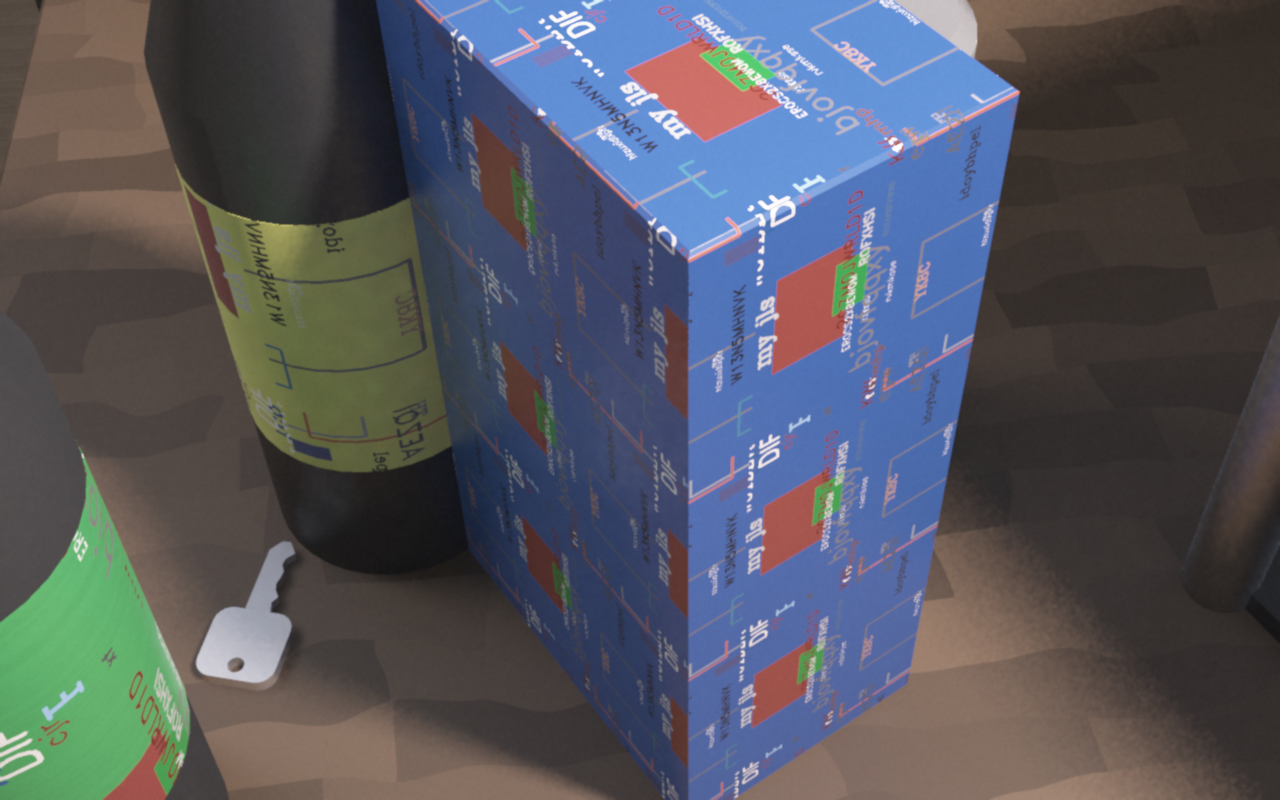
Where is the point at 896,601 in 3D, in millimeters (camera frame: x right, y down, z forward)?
(53, 42, 344)

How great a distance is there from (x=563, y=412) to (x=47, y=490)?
0.090 metres

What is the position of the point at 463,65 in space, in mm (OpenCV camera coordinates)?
(-28, -53, 265)

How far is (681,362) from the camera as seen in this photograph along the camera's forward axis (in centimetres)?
24.5

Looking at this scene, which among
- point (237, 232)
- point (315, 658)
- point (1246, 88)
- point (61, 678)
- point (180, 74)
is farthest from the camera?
point (1246, 88)

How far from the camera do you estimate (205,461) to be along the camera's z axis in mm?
426

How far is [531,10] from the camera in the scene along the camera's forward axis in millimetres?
265

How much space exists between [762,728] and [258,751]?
114mm

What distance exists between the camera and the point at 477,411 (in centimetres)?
34.6

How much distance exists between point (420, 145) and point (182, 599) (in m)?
0.153

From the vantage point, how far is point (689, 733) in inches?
12.79

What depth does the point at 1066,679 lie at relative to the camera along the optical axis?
14.90 inches

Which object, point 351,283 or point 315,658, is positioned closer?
point 351,283

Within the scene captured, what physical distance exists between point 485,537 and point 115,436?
11.3cm

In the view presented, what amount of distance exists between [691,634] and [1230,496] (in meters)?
0.138

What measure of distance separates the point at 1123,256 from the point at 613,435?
0.237 meters

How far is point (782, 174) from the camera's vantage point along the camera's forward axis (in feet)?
0.780

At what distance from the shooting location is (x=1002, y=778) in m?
0.362

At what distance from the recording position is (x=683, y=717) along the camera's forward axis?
322mm

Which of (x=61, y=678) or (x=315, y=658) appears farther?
(x=315, y=658)

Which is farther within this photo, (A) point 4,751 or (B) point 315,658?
(B) point 315,658

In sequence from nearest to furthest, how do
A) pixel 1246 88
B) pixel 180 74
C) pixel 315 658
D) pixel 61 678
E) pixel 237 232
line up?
pixel 61 678 → pixel 180 74 → pixel 237 232 → pixel 315 658 → pixel 1246 88

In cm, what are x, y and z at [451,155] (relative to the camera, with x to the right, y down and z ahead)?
(-3.3, -4.3, 28.8)
